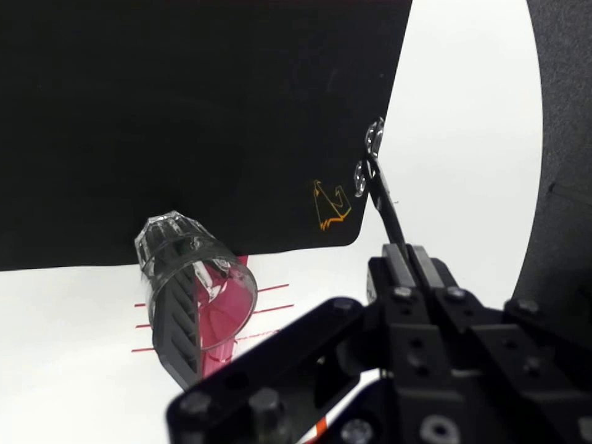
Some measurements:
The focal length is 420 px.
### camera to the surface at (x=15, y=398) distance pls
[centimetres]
About 39.7 cm from the camera.

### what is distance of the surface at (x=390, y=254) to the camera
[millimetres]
Approximately 157 mm.

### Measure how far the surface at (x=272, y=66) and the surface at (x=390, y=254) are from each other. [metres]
My estimate is 0.282 m.

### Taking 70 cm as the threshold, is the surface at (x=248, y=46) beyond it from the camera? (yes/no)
No

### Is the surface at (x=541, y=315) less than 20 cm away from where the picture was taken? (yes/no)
Yes

